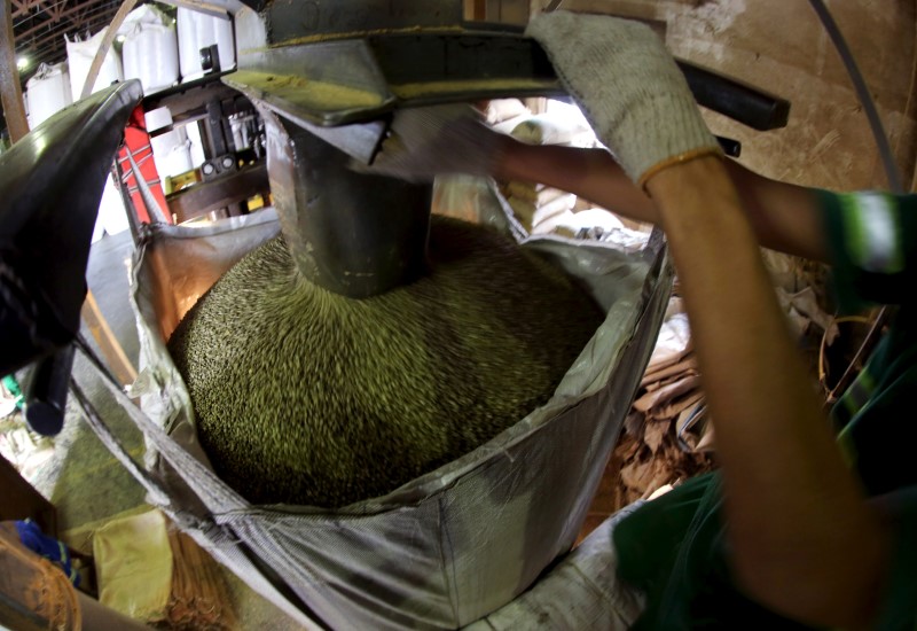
Prompt: How far off is the coffee bean pile seen at <375, 367> from whoever took this picture? Roughly is fine.
Response: 1.3 m

